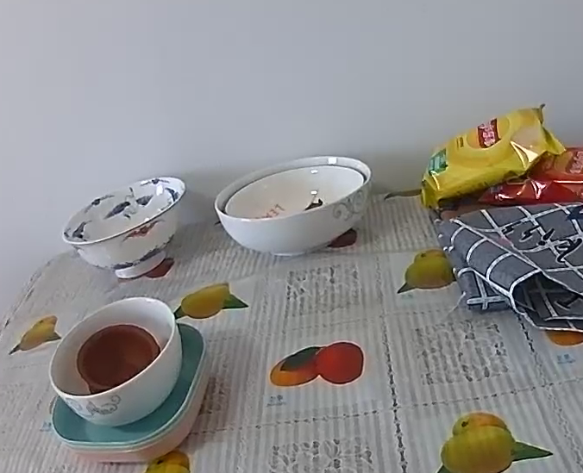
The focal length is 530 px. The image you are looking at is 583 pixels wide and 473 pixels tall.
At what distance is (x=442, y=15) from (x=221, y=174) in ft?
1.25

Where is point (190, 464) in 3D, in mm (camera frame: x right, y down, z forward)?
(-87, 170, 386)

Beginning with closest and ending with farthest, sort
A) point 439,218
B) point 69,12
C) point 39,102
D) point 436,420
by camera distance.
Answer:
point 436,420 < point 439,218 < point 69,12 < point 39,102

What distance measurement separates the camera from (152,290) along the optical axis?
646mm

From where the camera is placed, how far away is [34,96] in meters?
0.75

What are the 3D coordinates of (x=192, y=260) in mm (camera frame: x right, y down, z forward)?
(-131, 27, 694)

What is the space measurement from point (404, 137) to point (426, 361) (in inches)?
16.08

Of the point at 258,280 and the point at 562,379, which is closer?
the point at 562,379

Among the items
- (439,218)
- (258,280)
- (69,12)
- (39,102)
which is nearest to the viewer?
(258,280)

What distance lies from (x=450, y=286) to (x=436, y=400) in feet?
0.53

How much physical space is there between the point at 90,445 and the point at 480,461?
0.30 meters

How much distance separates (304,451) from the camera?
0.37 meters

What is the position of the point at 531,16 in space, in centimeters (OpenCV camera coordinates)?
(31.0, -32.9, 65.9)

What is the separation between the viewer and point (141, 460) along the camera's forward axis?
0.39 meters

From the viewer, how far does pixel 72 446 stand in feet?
1.27

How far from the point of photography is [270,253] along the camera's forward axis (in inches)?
25.06

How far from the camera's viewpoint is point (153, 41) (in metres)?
0.71

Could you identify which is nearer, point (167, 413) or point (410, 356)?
point (167, 413)

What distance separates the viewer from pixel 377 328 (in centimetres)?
48.3

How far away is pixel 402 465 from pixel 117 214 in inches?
22.77

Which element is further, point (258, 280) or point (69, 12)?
point (69, 12)

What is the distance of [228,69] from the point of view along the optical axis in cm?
72.6

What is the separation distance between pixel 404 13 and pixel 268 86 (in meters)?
0.21
